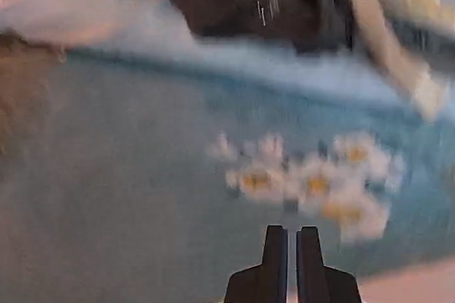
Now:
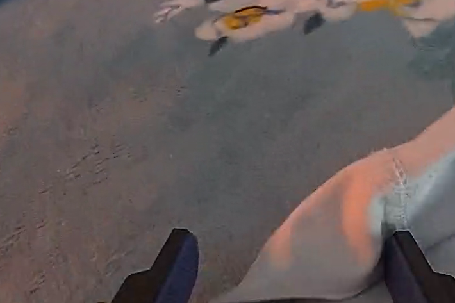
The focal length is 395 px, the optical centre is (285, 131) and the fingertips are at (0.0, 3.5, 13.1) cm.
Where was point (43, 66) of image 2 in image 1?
[127, 140]
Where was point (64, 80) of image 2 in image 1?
[138, 160]
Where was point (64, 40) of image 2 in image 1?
[145, 130]
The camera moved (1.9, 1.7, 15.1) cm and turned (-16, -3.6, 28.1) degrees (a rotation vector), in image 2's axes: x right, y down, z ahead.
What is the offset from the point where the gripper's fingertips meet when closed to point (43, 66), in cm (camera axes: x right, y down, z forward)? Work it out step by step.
Match in image 1: (127, 140)
Lens distortion: too large to triangulate
Depth by eye ≈ 20.7 cm
Right of the camera ≈ -14.8 cm
Down from the camera ≈ -4.0 cm
Offset = (right, down, depth) - fingertips = (-14.8, -4.0, 20.7) - (0.0, 3.5, 13.1) = (-14.8, -7.5, 7.6) cm
Between the fingers? no
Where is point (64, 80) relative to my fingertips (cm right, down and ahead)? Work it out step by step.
Match in image 1: (138, 160)
Lens distortion: too large to triangulate
Depth by eye ≈ 19.9 cm
Right of the camera ≈ -12.6 cm
Down from the camera ≈ -3.0 cm
Offset = (right, down, depth) - fingertips = (-12.6, -3.0, 19.9) - (0.0, 3.5, 13.1) = (-12.6, -6.5, 6.8) cm
Between the fingers? no
